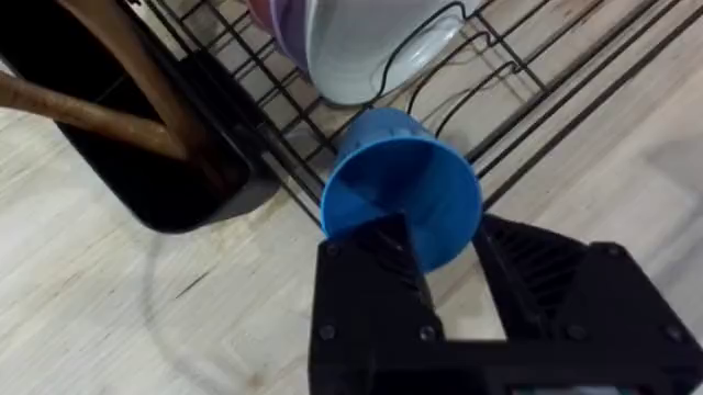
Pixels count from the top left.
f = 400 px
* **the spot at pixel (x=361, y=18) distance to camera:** 9.4in
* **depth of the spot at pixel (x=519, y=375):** 4.0in
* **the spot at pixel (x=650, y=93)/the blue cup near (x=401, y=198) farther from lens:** the spot at pixel (x=650, y=93)
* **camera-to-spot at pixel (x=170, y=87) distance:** 7.4in
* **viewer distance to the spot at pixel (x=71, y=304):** 11.3in
